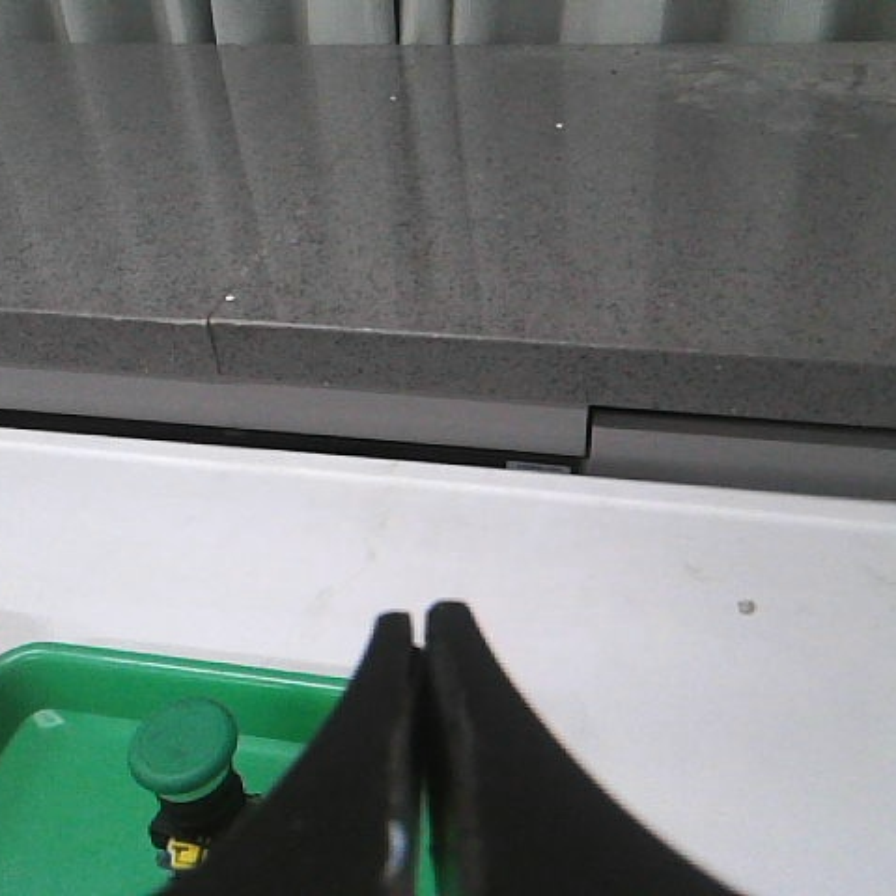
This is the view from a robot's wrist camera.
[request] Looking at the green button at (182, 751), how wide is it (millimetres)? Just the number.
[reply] 36
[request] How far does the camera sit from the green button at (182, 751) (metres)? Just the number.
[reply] 0.327
